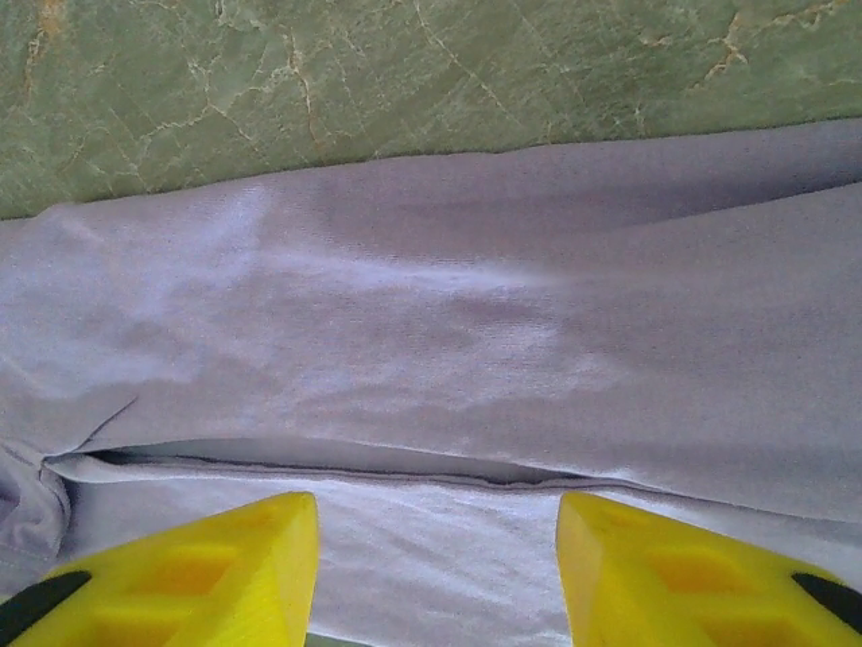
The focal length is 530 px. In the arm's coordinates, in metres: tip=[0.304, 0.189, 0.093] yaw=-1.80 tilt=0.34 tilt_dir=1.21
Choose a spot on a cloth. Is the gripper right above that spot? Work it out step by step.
Cloth: pixel (435, 344)
Spot straight below the gripper: (521, 341)
Offset right in the picture ≈ -0.027 m
Offset up in the picture ≈ -0.005 m
Picture right, in the arm's axes = (cos(yaw), sin(yaw)) = (cos(-1.80), sin(-1.80)) = (-0.227, -0.974)
Picture up, in the arm's axes = (-sin(yaw), cos(yaw)) = (0.974, -0.227)
Move = offset right * picture right + offset up * picture up = -0.027 * (-0.227, -0.974) + (-0.005) * (0.974, -0.227) = (0.001, 0.027) m
New position = tip + move = (0.304, 0.189) + (0.001, 0.027) = (0.305, 0.216) m
Distance to move = sqrt(0.001^2 + 0.027^2) = 0.027 m
Lined up (within 0.02 m)? 0.027 >= 0.02, so no
